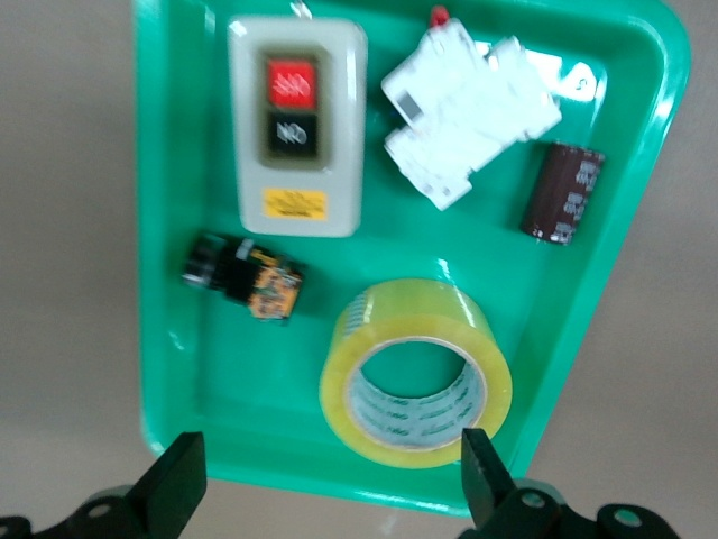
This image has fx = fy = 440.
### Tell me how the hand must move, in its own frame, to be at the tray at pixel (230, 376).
left by 8.5 cm, then down by 2.4 cm, then forward by 14.5 cm

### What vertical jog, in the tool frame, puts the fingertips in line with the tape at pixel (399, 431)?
down by 5.0 cm

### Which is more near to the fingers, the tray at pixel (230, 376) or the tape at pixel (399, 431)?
the tape

